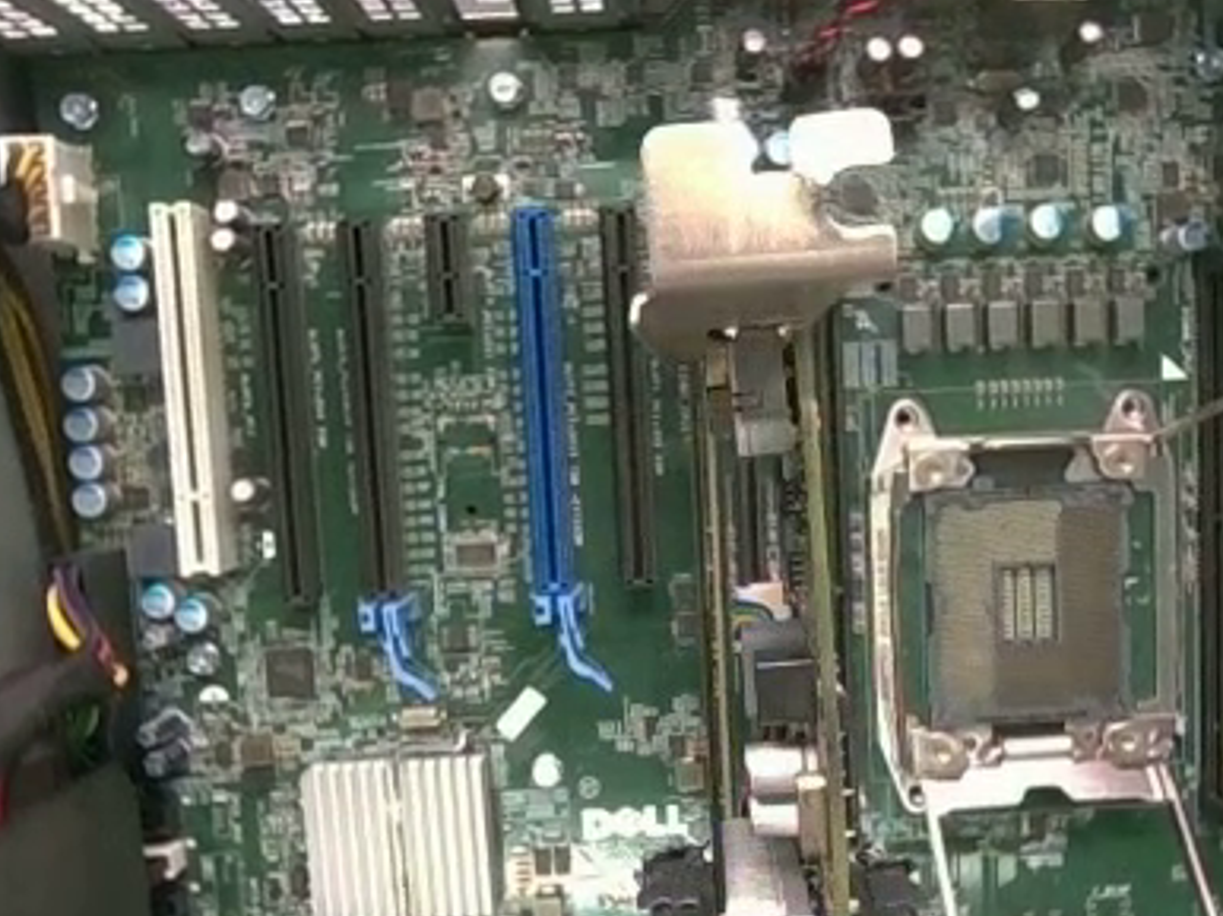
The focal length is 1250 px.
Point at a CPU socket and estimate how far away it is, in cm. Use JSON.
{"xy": [1024, 584], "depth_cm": 30.8}
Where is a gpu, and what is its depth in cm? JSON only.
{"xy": [761, 540], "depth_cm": 30.2}
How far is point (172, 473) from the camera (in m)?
0.29
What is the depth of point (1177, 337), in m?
0.30
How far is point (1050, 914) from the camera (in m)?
0.32
